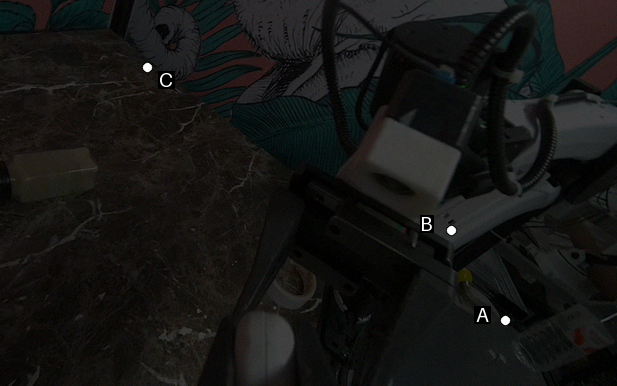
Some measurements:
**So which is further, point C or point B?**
point C

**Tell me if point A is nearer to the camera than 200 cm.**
yes

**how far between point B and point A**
approximately 56.5 cm

